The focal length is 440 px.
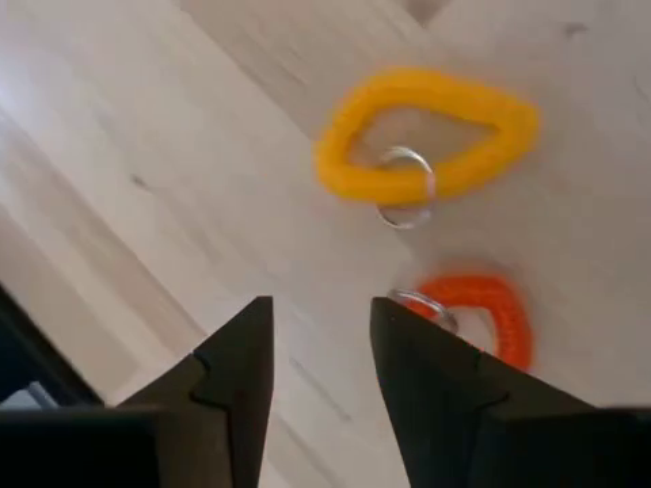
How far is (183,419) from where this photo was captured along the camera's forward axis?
41 mm

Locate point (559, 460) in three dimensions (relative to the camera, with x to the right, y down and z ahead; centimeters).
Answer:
(2.4, 2.2, 4.7)

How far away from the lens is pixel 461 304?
0.461 ft

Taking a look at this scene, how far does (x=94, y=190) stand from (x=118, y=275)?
3.9 centimetres

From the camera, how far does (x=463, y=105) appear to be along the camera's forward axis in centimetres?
12.2

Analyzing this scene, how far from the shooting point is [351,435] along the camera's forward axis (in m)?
0.17

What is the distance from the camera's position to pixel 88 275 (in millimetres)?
198

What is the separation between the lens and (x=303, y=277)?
15.9 centimetres

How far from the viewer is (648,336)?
12.8 cm

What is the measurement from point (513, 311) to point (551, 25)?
78mm

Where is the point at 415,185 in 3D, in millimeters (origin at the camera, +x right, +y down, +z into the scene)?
(26, -17, 132)

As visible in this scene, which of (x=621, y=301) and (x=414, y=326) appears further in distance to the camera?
(x=621, y=301)

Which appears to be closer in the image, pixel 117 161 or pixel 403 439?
pixel 403 439

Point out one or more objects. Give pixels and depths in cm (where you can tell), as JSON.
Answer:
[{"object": "metal ring", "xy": [430, 179]}, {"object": "pale wooden desk", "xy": [60, 178], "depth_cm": 18.5}]

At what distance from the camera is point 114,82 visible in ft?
0.53

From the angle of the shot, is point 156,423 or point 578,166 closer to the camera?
point 156,423

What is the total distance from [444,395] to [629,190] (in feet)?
0.28
